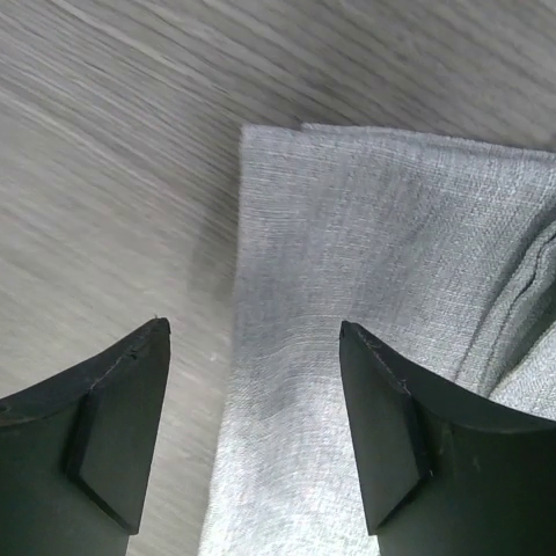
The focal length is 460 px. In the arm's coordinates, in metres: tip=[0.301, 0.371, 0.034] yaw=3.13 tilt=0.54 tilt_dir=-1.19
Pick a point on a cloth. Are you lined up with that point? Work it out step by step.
Cloth: pixel (480, 255)
Going straight down, the gripper lands at: (259, 319)
Offset right in the image: about 0.067 m
Offset up in the image: about 0.029 m
Image right, in the arm's axes = (cos(yaw), sin(yaw)) = (cos(3.13), sin(3.13)) = (-1.000, 0.012)
Image up, in the arm's axes = (-sin(yaw), cos(yaw)) = (-0.012, -1.000)
Move = offset right * image right + offset up * image up = 0.067 * (-1.000, 0.012) + 0.029 * (-0.012, -1.000) = (-0.067, -0.028) m
Goal = tip + move = (0.301, 0.371) + (-0.067, -0.028) = (0.234, 0.343) m
Length of the move = sqrt((-0.067)^2 + (-0.028)^2) = 0.073 m
Lined up (within 0.02 m)? 0.073 >= 0.02, so no
